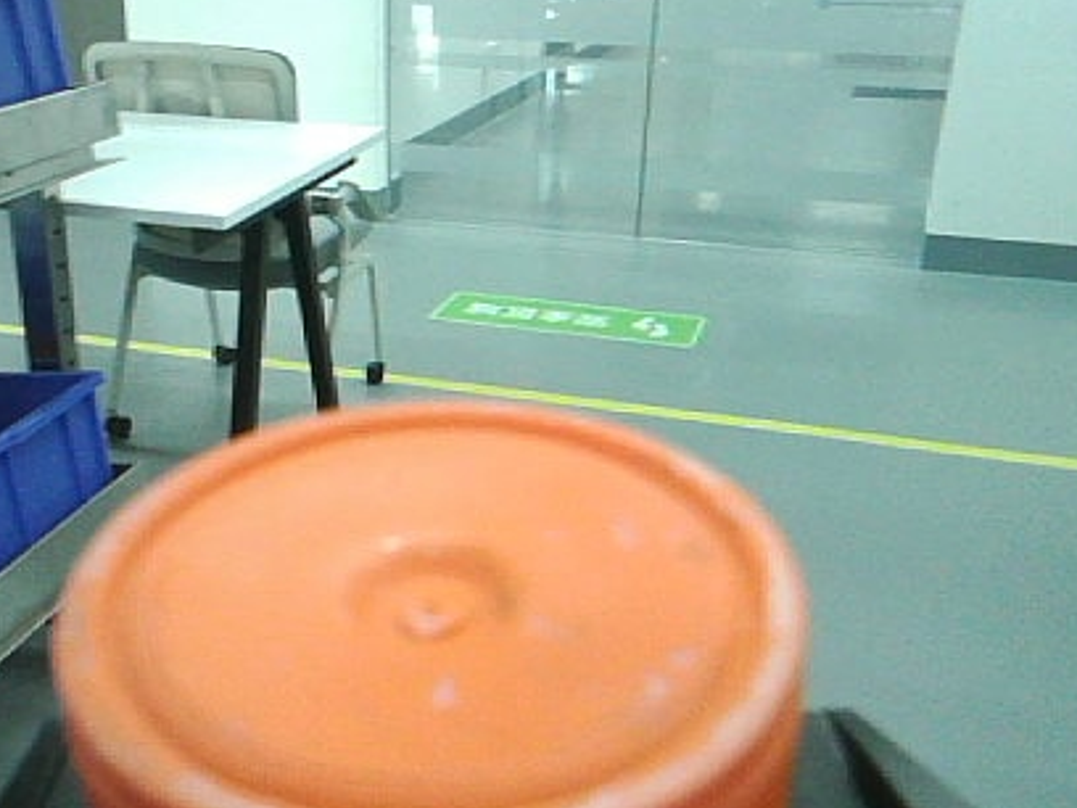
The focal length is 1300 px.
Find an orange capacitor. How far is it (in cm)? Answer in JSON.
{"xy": [426, 753], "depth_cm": 7.1}
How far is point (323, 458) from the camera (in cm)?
9.1
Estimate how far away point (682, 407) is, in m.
3.34
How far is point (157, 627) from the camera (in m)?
0.08
